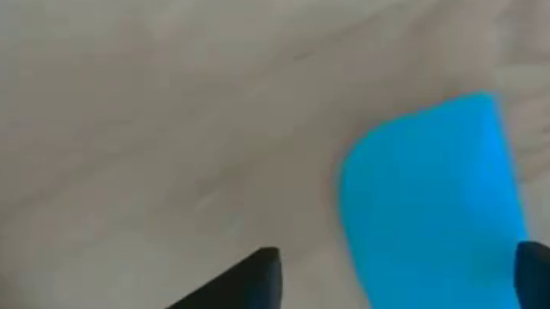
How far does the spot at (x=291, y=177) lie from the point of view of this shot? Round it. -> 12 cm
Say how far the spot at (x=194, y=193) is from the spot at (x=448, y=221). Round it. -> 6 cm
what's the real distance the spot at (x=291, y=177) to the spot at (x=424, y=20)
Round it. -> 5 cm
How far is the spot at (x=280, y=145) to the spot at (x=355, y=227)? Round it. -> 3 cm
